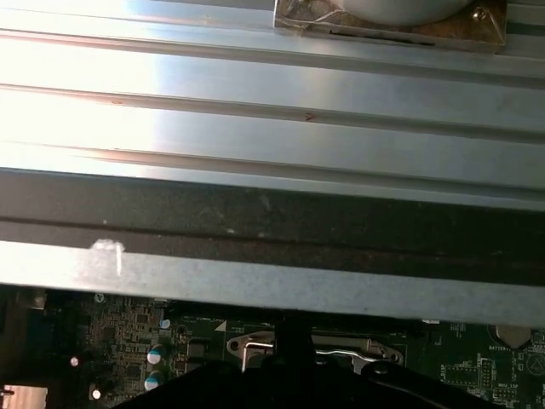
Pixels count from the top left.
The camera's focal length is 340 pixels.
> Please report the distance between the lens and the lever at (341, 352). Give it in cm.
19 cm
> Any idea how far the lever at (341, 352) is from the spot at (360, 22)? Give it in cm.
21 cm
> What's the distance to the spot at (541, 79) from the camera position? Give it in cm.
24 cm
